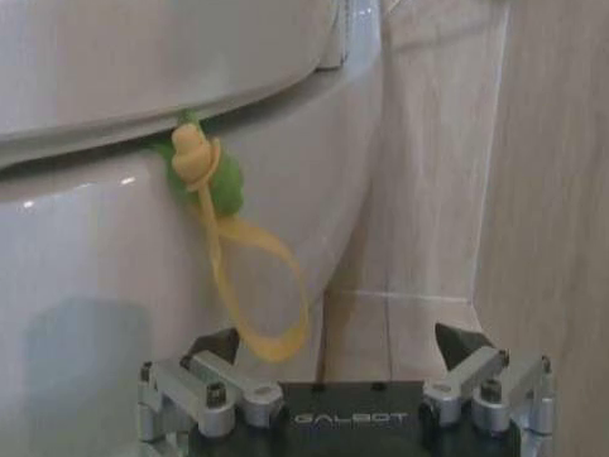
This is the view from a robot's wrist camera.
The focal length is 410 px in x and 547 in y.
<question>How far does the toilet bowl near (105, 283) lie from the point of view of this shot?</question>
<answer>around 0.200 metres</answer>
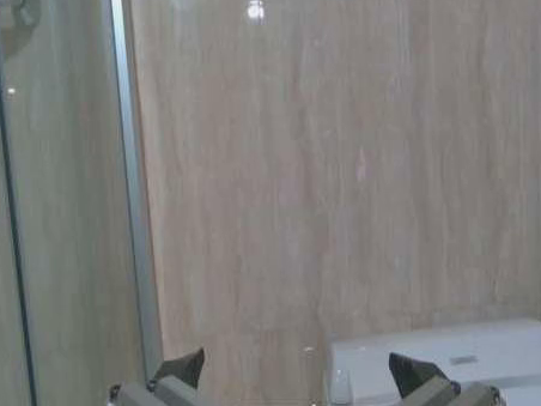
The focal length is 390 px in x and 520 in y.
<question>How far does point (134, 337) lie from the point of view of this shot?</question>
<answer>around 0.848 metres</answer>
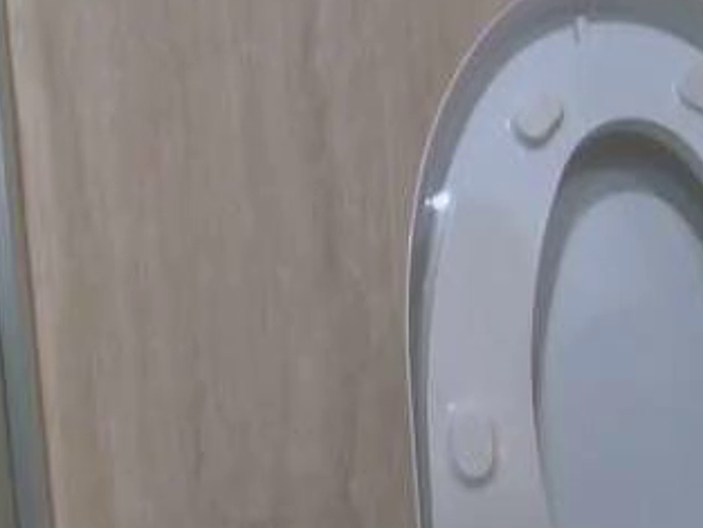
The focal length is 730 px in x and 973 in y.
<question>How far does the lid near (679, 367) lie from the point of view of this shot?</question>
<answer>around 0.614 metres</answer>
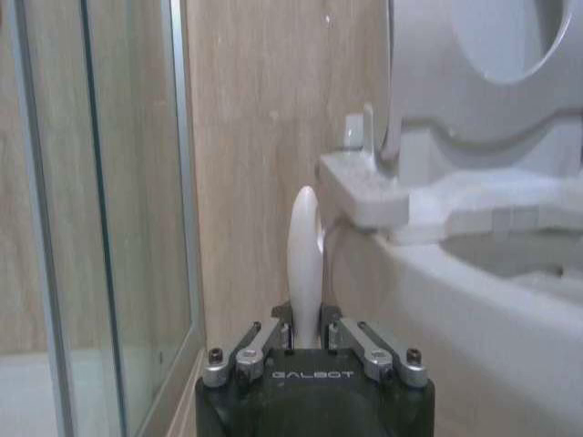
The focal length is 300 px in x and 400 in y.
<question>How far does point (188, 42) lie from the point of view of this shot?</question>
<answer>around 0.778 metres</answer>
